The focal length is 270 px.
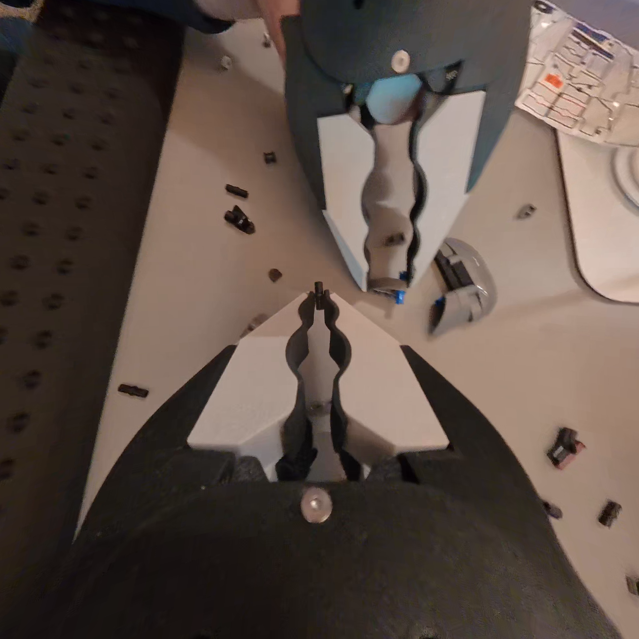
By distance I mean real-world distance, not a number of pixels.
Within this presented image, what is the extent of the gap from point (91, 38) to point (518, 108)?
34.6cm

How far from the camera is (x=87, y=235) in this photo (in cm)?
16.3

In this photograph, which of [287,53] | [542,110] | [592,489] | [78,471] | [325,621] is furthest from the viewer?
[542,110]

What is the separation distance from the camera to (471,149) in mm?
121

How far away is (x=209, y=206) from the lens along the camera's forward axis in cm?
19.6

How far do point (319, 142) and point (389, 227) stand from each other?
97 millimetres

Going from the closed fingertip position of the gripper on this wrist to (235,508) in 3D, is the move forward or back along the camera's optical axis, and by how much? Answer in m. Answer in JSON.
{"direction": "back", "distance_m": 0.104}

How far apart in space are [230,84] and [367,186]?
0.468 ft

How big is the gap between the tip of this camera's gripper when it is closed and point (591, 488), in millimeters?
217

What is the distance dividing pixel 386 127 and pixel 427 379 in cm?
22.9

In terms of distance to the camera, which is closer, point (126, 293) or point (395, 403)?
point (395, 403)

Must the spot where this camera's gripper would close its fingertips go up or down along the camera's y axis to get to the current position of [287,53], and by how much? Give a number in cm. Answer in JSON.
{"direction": "up", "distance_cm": 9.1}

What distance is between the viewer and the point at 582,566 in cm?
16.3

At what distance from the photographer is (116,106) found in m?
0.184

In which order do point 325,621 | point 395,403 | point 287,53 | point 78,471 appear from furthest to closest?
point 78,471 → point 287,53 → point 395,403 → point 325,621

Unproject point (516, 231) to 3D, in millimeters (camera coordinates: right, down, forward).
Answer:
(156, -70, 213)

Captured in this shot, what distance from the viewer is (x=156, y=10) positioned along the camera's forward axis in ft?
0.638

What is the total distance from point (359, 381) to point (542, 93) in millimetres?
334

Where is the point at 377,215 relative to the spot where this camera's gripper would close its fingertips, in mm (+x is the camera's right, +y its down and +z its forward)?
(44, -65, 54)

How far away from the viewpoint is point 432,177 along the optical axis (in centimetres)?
13.0

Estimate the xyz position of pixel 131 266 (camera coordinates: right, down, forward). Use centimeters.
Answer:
(-12.5, -3.6, 17.9)

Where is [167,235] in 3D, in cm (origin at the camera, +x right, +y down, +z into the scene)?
(-10.7, -5.9, 18.9)

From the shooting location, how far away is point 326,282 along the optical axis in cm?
19.1

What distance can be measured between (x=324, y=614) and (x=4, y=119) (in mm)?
299

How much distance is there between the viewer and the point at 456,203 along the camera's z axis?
0.450 feet

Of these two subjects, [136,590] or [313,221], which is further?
[313,221]

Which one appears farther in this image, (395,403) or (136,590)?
(395,403)
